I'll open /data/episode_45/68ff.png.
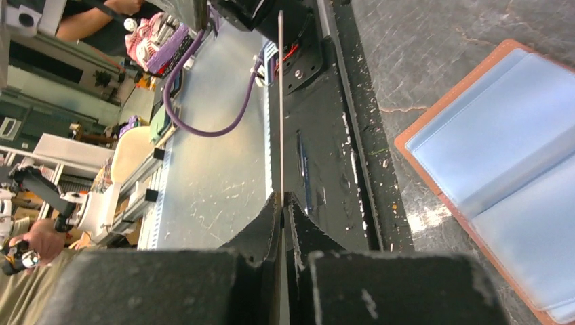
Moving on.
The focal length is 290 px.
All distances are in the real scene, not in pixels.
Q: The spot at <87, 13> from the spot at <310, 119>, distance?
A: Between the spot at <87, 13> and the spot at <310, 119>, the distance is 133.6 cm.
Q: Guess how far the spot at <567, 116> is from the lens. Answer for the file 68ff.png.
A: The photo places the spot at <567, 116> at a depth of 16.2 cm.
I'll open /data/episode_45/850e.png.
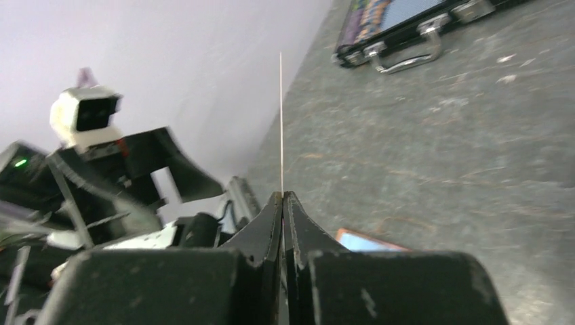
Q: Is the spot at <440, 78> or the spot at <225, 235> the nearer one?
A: In the comparison between the spot at <440, 78> and the spot at <225, 235>, the closer to the camera is the spot at <440, 78>.
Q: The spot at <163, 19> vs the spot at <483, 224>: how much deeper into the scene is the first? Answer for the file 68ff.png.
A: The spot at <163, 19> is farther from the camera than the spot at <483, 224> by 96.6 cm.
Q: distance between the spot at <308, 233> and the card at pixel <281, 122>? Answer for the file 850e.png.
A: The segment joining the spot at <308, 233> and the card at pixel <281, 122> has a length of 61.5 cm.
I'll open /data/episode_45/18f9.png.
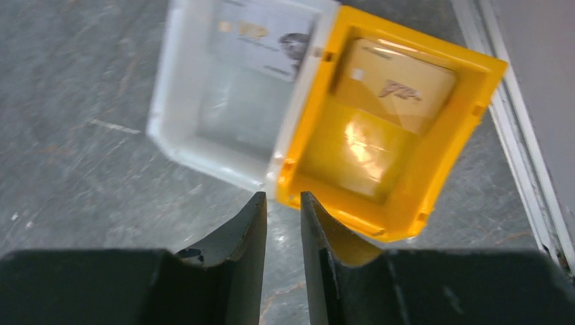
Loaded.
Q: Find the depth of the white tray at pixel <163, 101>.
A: The distance between the lens and the white tray at pixel <163, 101> is 24.4 cm.
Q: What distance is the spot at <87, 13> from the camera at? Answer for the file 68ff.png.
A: In camera coordinates, the spot at <87, 13> has a depth of 119.8 cm.
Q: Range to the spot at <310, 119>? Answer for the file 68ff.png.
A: From where the picture was taken, the spot at <310, 119> is about 33.4 cm away.
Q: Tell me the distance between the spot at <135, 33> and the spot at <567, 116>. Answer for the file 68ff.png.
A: The actual distance between the spot at <135, 33> and the spot at <567, 116> is close to 135.5 cm.
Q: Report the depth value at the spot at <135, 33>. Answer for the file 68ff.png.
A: Looking through the camera, the spot at <135, 33> is about 116.6 cm away.
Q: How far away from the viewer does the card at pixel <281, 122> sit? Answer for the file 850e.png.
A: Along the camera's viewing axis, the card at pixel <281, 122> is 69.2 cm out.
